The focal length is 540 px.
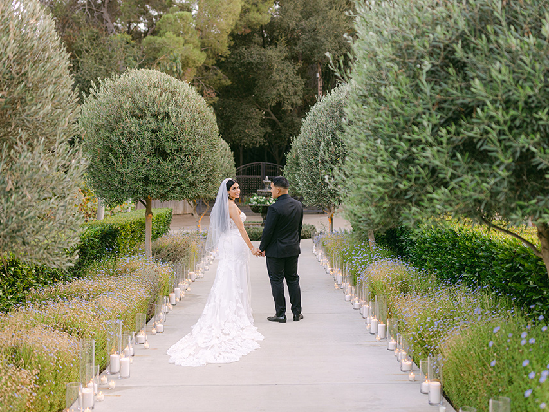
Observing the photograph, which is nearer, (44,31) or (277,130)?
(44,31)

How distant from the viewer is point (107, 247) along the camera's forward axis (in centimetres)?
1078

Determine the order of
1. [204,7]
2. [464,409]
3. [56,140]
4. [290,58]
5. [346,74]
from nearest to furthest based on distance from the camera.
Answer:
[464,409] < [56,140] < [346,74] < [204,7] < [290,58]

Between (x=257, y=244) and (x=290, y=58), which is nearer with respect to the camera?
(x=257, y=244)

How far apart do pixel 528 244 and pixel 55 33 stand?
15.4 ft

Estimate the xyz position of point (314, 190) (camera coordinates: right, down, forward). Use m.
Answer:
(1.03, -0.41, 13.97)

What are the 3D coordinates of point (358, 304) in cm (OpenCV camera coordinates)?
(141, 164, 904)

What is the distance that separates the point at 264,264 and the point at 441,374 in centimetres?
1042

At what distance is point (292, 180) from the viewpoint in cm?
1998

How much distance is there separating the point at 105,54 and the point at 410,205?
20475 mm

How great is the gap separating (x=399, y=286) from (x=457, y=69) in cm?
446

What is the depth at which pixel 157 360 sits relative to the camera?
246 inches

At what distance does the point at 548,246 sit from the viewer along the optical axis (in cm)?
475

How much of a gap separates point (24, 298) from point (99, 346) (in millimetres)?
1921

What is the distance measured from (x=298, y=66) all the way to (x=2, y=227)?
30653 millimetres

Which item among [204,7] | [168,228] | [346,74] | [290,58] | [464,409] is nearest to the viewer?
[464,409]

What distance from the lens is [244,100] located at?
33.7 m

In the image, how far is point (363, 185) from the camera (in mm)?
4492

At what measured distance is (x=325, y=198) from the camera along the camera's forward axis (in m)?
13.9

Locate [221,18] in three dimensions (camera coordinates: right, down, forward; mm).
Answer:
(-2956, -10339, 29717)

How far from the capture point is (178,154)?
9905mm

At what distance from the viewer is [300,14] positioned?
33.8 m

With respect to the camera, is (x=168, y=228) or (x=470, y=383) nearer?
(x=470, y=383)
